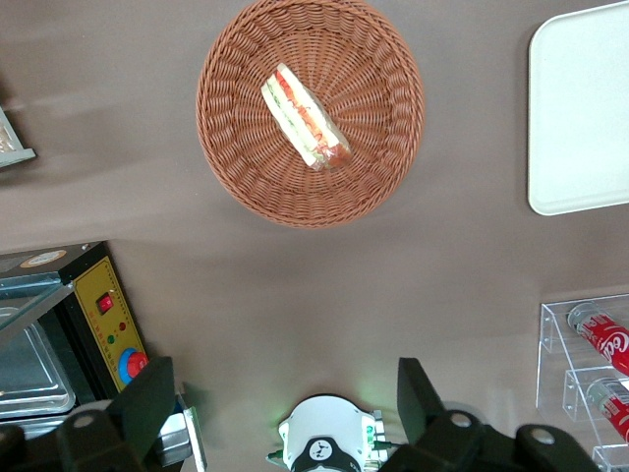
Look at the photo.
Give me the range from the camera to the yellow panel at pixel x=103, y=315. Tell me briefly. Estimated at 58.7 centimetres.
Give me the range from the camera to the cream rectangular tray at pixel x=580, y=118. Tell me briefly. Estimated at 52.4 centimetres.
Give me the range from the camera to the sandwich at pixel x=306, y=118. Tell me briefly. Estimated at 44.5 centimetres.
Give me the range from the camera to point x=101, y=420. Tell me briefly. Estimated at 10.6 centimetres.
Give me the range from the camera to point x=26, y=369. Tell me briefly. Estimated at 57.3 centimetres.
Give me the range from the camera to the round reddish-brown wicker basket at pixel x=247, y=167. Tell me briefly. Estimated at 55.3 centimetres.
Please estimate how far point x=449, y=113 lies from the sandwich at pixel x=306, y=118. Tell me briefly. Around 21.8 centimetres, point to point.
